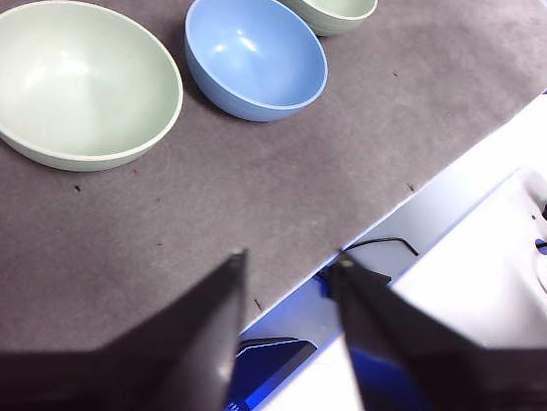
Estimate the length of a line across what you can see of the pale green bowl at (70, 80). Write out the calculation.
Physical size ≈ 13.8 cm
Edges: (3, 12), (143, 153)
Size in pixels = √((143 - 3)² + (153 - 12)²) = 199 px
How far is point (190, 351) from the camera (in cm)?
8.0
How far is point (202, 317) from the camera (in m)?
0.090
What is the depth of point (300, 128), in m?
0.457
